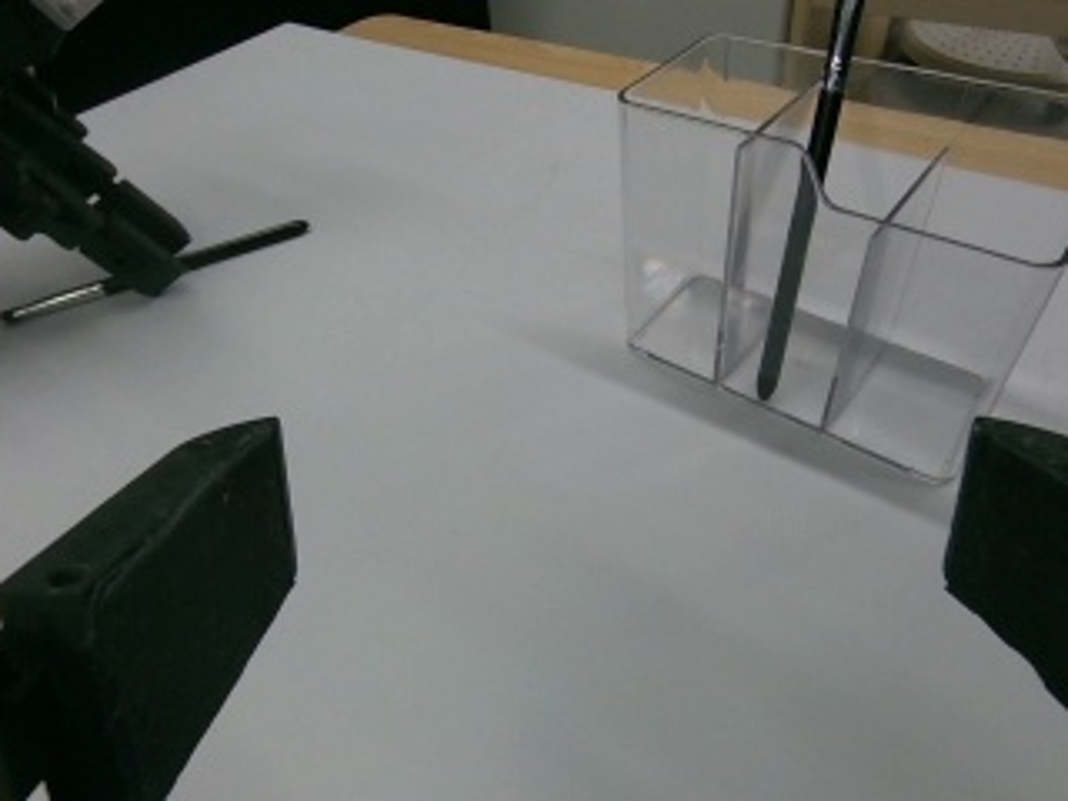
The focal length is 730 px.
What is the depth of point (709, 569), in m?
0.217
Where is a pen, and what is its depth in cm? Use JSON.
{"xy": [792, 241], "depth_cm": 20.7}
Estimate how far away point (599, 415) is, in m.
0.265
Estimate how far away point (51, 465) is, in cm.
27.2
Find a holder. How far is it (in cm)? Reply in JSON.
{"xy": [972, 165], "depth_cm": 22.1}
